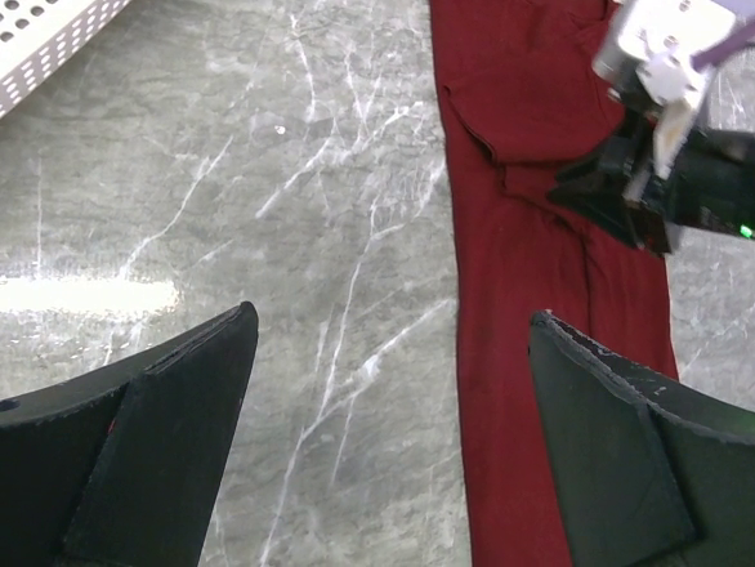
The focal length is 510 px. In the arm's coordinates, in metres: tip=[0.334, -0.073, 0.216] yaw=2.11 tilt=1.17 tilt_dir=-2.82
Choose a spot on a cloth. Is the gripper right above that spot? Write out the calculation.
Cloth: at (525, 106)
Spot straight below the gripper: (260, 352)
Offset right in the image ≈ 0.210 m
Offset up in the image ≈ 0.224 m
Image right, in the arm's axes = (cos(yaw), sin(yaw)) = (cos(2.11), sin(2.11)) = (-0.513, 0.858)
Image up, in the arm's axes = (-sin(yaw), cos(yaw)) = (-0.858, -0.513)
Move = offset right × image right + offset up × image up = 0.210 × (-0.513, 0.858) + 0.224 × (-0.858, -0.513) = (-0.300, 0.065) m
New position = tip + move = (0.334, -0.073) + (-0.300, 0.065) = (0.034, -0.008) m
Distance to move = √((-0.300)² + 0.065²) = 0.307 m
Lined up (within 0.02 m)? 0.307 ≥ 0.02, so no
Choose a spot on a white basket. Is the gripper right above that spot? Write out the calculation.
White basket: at (53, 18)
Spot straight below the gripper: (260, 352)
Offset right in the image ≈ -0.122 m
Offset up in the image ≈ 0.142 m
Image right, in the arm's axes = (cos(yaw), sin(yaw)) = (cos(2.11), sin(2.11)) = (-0.513, 0.858)
Image up, in the arm's axes = (-sin(yaw), cos(yaw)) = (-0.858, -0.513)
Move = offset right × image right + offset up × image up = -0.122 × (-0.513, 0.858) + 0.142 × (-0.858, -0.513) = (-0.059, -0.178) m
New position = tip + move = (0.334, -0.073) + (-0.059, -0.178) = (0.275, -0.251) m
Distance to move = √((-0.059)² + (-0.178)²) = 0.188 m
Lined up (within 0.02 m)? 0.188 ≥ 0.02, so no
